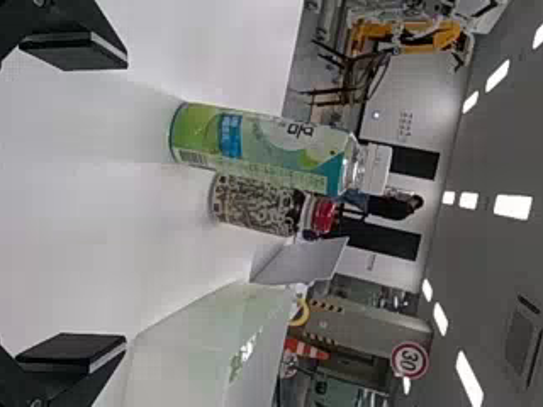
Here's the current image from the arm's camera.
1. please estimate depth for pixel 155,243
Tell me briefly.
Close to 328 mm.
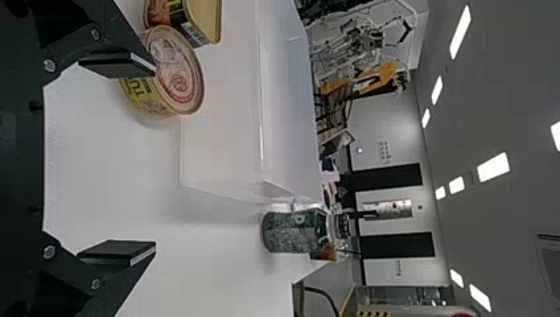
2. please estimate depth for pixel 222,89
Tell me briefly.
Close to 277 mm.
